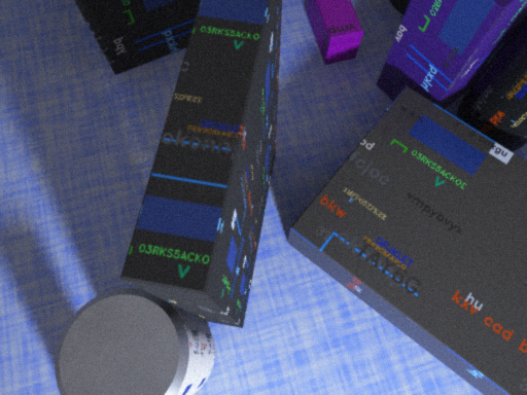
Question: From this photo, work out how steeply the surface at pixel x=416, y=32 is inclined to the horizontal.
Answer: 90 deg

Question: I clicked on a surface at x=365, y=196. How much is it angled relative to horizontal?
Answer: 0 deg

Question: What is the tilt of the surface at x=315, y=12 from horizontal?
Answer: 88 deg

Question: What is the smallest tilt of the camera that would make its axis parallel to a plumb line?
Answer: 19 deg

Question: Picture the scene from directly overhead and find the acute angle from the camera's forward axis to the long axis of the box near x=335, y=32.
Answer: 13 deg

